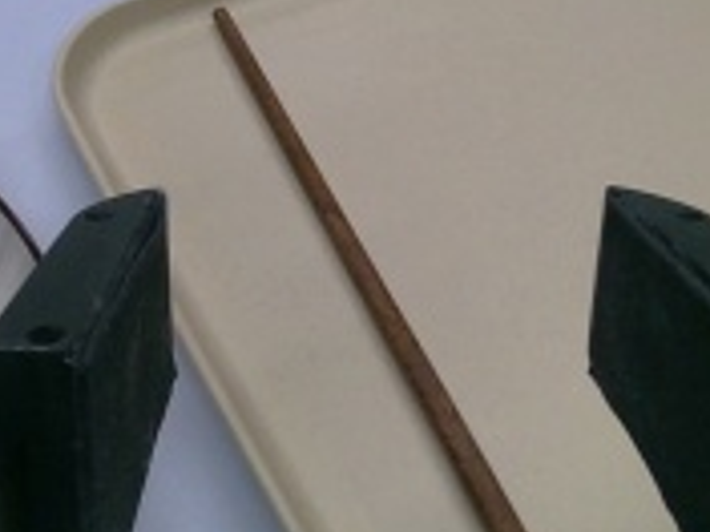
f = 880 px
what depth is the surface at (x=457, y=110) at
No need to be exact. Somewhere near 25cm.
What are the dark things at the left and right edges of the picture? The gripper's fingers
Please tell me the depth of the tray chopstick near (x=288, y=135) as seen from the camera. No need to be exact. The depth is 24cm.
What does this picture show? A thin brown stick, which looks like a wooden chopstick, lies on a beige tray between two dark gripper fingers.
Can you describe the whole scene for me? A beige tray with a rounded corner and a raised rim sits on a pale, bluish-white surface. A slender brown stick, like a chopstick, lies diagonally across it, running from the upper left down to the bottom edge of the view. Two dark gripper fingers reach in from the left and right, open and not holding anything.
